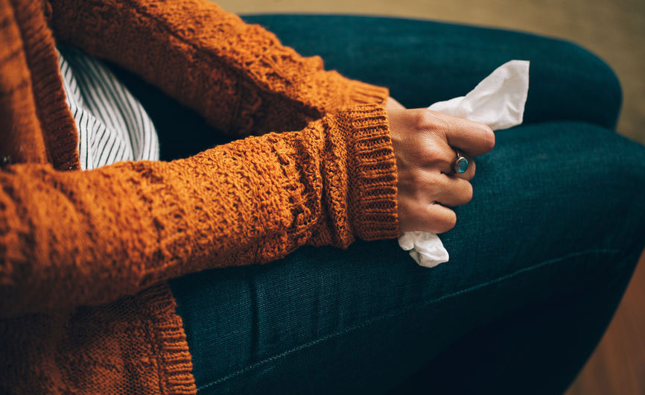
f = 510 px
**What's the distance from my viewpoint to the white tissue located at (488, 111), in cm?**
34 cm

